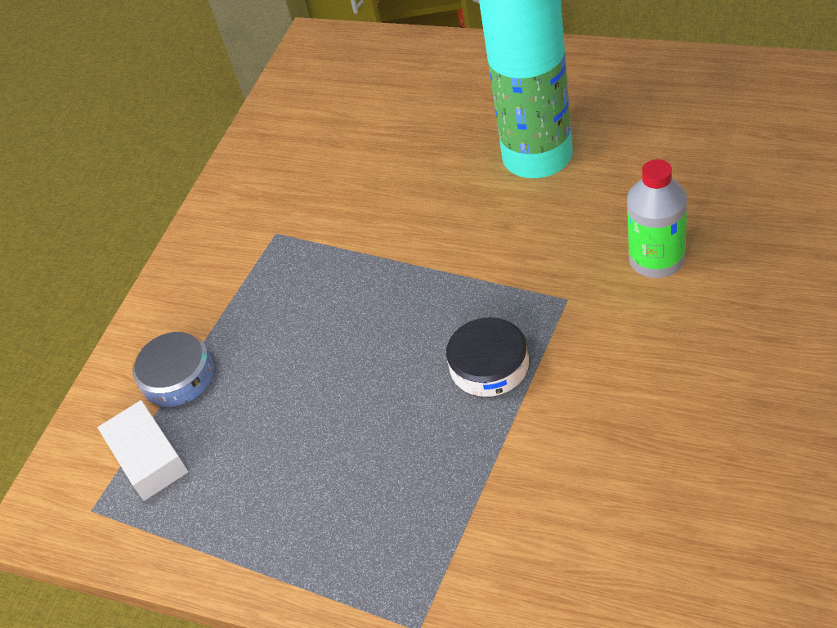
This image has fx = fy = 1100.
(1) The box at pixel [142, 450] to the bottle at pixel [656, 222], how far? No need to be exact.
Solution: 2 ft
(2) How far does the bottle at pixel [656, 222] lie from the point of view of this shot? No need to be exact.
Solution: 4 ft
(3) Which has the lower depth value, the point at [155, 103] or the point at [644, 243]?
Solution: The point at [644, 243]
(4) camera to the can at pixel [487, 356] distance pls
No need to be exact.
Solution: 4 ft
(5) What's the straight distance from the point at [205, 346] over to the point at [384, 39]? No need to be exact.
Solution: 2 ft
